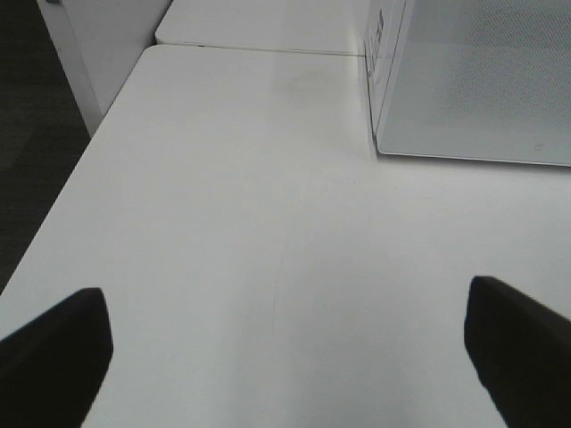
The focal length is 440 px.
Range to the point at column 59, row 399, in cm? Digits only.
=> 9.6
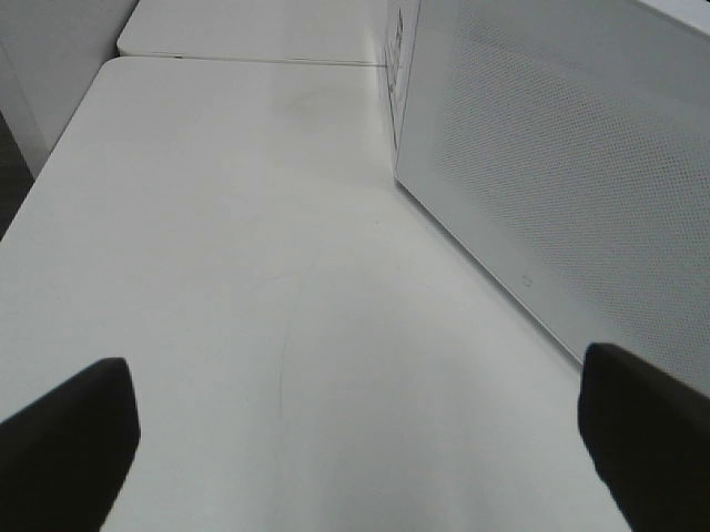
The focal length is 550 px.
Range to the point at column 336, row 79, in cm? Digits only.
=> 67.2
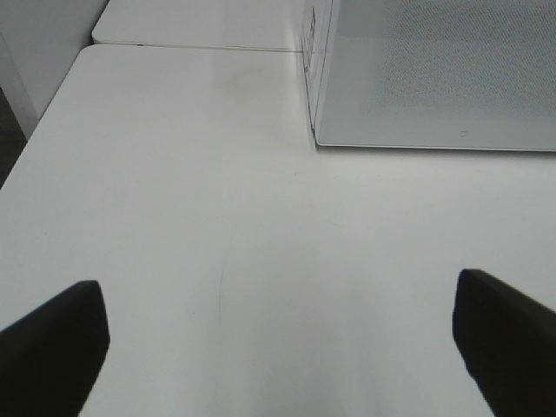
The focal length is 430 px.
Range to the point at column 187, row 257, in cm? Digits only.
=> 41.7
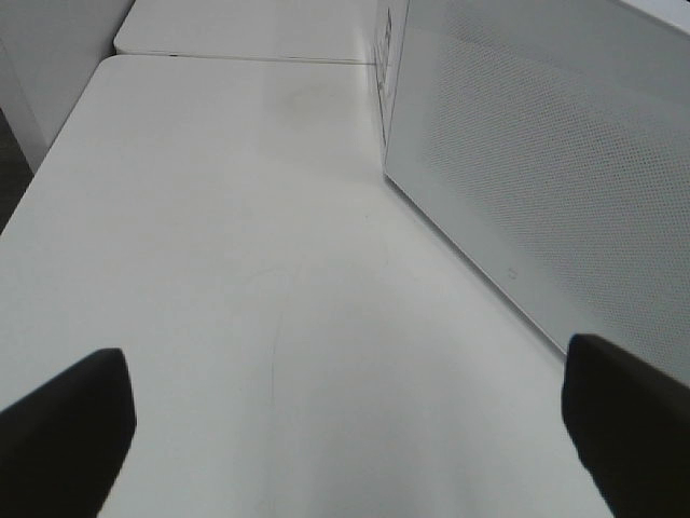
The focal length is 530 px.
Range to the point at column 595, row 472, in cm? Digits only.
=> 10.9
